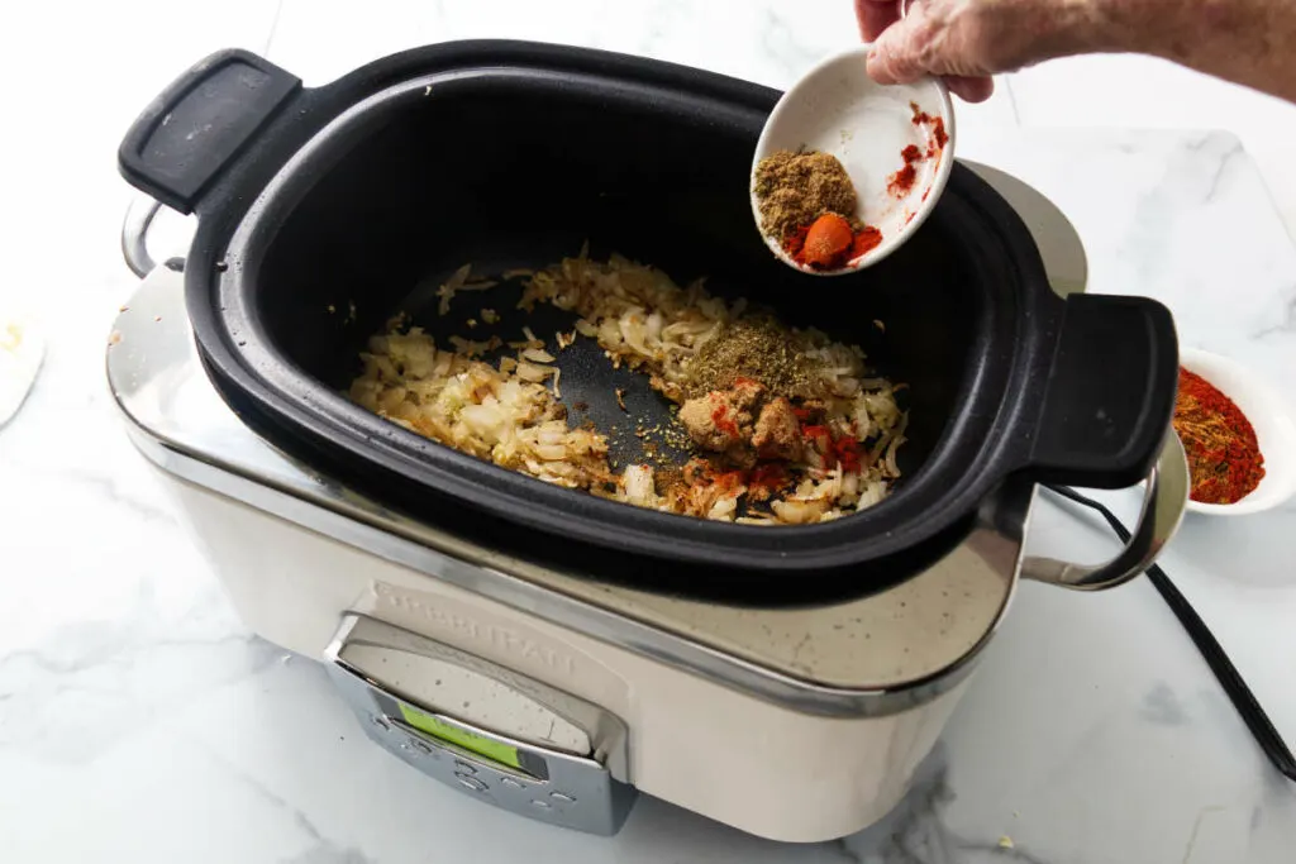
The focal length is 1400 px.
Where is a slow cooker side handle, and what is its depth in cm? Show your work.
Location: (1108, 392)
Edges: (1078, 483), (1135, 297)
Apparent size = √((1135 − 1078)² + (483 − 297)²) = 195 px
True size ≈ 6.7 cm
Depth = focal length × true size / apparent size = 1400 × 6.7 / 195 = 48.1 cm
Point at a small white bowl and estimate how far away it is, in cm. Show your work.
Location: (865, 146)
Edges: (818, 65), (911, 233)
Apparent size = √((911 − 818)² + (233 − 65)²) = 192 px
True size ≈ 8.0 cm
Depth = focal length × true size / apparent size = 1400 × 8.0 / 192 = 58.3 cm
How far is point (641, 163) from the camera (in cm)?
63.2
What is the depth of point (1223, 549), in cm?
67.7
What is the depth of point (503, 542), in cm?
48.2
